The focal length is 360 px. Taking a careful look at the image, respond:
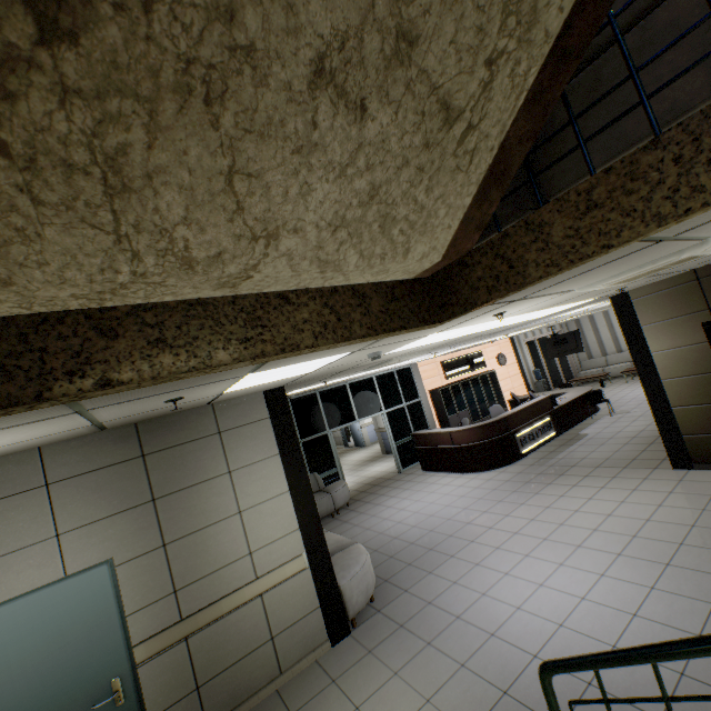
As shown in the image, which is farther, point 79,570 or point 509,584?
point 509,584

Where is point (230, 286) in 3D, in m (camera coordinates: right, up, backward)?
(-0.51, 0.28, -1.46)

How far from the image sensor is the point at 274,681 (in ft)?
13.1

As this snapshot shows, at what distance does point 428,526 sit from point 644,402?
905cm

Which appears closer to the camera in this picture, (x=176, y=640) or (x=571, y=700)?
(x=571, y=700)

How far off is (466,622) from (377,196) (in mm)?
4799

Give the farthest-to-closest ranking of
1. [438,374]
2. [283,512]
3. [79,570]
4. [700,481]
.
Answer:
[438,374], [700,481], [283,512], [79,570]

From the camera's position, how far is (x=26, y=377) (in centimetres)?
115

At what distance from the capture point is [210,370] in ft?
4.90

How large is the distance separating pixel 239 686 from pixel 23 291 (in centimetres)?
470

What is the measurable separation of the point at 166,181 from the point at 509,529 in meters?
6.78

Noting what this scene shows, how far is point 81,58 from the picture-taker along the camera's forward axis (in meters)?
0.76

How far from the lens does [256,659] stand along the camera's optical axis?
3979 mm

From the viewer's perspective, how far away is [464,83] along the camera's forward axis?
4.16 ft

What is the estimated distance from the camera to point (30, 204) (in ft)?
2.93

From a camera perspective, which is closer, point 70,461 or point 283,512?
point 70,461

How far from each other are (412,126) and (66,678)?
4865 millimetres

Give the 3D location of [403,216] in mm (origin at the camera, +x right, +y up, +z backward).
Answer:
(214, 618, -1576)

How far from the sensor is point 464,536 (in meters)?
6.18

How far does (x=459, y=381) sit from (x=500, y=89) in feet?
40.2

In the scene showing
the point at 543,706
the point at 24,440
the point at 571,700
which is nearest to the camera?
the point at 571,700

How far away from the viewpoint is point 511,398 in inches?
594

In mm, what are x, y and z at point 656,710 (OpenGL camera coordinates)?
(2275, -2687, -2691)
